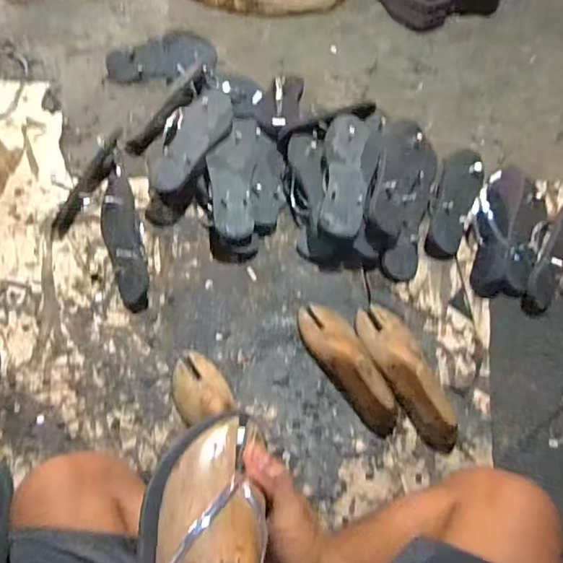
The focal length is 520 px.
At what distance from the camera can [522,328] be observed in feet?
2.836

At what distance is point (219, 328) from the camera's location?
0.876 meters

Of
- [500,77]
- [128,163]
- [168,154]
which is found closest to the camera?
[168,154]

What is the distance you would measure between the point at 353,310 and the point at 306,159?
0.967 feet

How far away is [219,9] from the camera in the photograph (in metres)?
1.285

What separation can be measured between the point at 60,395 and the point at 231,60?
0.825 metres

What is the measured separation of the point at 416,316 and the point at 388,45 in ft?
2.274

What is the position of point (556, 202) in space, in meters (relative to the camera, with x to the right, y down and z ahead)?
(0.522, -0.150, 0.989)

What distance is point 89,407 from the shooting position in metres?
0.807

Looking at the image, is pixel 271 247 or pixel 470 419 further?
pixel 271 247

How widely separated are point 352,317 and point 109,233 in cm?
46.5

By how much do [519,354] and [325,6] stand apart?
95.1 centimetres

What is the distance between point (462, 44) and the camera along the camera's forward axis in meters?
1.232

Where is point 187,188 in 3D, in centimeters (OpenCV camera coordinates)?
(-18.2, -17.9, 100.8)

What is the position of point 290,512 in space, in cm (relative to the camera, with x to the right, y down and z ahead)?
(0.7, 18.1, 40.8)

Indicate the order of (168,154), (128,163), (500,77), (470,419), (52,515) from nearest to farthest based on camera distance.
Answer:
(52,515)
(470,419)
(168,154)
(128,163)
(500,77)

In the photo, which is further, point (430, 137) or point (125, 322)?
point (430, 137)

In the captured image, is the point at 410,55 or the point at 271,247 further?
the point at 410,55

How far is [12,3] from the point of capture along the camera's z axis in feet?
4.299

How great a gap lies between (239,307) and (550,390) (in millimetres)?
517

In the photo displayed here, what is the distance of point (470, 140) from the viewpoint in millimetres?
1095

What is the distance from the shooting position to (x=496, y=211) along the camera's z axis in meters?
0.935

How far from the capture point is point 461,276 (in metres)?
0.934
